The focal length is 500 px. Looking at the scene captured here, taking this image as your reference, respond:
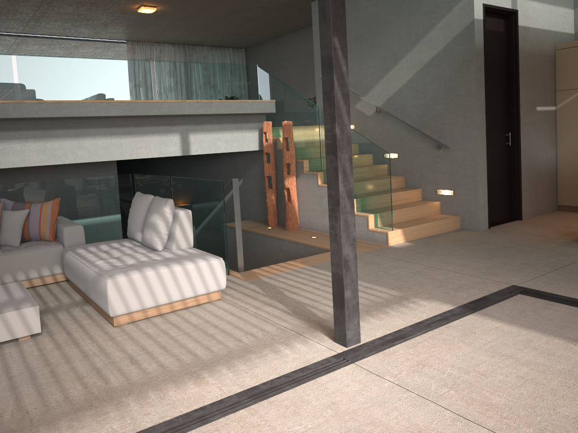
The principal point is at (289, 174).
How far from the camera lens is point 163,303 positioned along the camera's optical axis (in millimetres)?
3983

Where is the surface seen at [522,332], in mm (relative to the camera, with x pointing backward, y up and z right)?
(-3358, -1066, 1575)

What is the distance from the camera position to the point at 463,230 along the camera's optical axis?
6720 mm

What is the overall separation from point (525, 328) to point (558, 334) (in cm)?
20

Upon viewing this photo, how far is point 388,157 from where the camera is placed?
6046 mm

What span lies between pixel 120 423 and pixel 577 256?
461 centimetres

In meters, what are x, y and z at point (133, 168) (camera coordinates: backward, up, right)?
(-13.51, 0.16, -4.21)

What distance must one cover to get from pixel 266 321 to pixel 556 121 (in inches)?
241

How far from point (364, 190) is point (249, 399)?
160 inches

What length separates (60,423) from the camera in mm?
2528

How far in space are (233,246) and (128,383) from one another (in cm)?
519

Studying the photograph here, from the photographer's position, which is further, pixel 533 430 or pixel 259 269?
pixel 259 269

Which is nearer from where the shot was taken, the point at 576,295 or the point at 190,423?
the point at 190,423

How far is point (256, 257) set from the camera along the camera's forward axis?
755 centimetres

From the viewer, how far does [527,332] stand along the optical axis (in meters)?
3.35

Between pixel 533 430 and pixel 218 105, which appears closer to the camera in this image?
pixel 533 430

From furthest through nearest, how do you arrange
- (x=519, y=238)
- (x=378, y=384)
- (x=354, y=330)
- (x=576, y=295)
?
1. (x=519, y=238)
2. (x=576, y=295)
3. (x=354, y=330)
4. (x=378, y=384)

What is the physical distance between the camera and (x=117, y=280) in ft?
12.4

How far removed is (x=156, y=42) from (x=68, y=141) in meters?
8.75

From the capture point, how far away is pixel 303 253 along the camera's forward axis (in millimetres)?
6552

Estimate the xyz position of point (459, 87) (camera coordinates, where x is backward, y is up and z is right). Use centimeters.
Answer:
(-668, 117, 229)

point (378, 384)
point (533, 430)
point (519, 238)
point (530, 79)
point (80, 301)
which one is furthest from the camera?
point (530, 79)

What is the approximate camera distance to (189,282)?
4.10 metres
